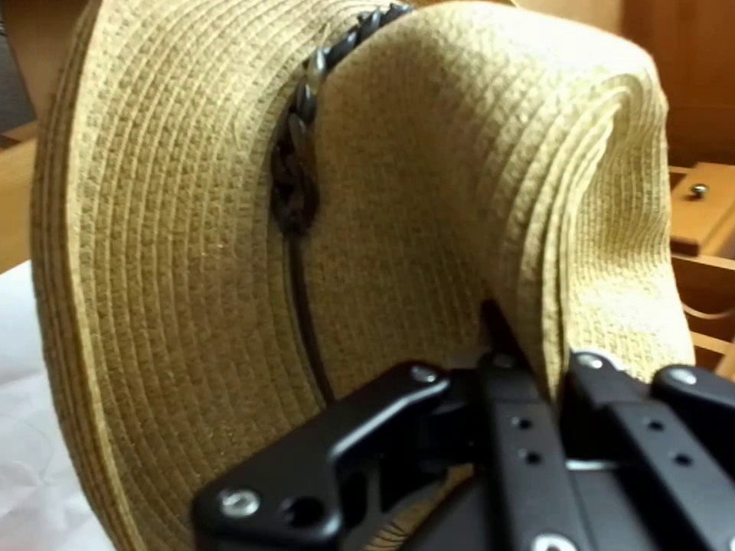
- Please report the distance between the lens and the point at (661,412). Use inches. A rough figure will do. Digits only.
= 4
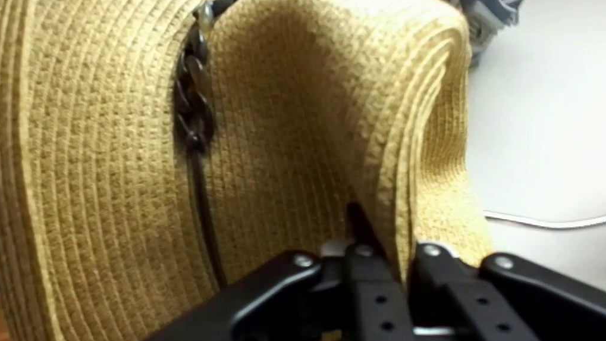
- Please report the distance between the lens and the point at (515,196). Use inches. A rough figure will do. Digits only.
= 30
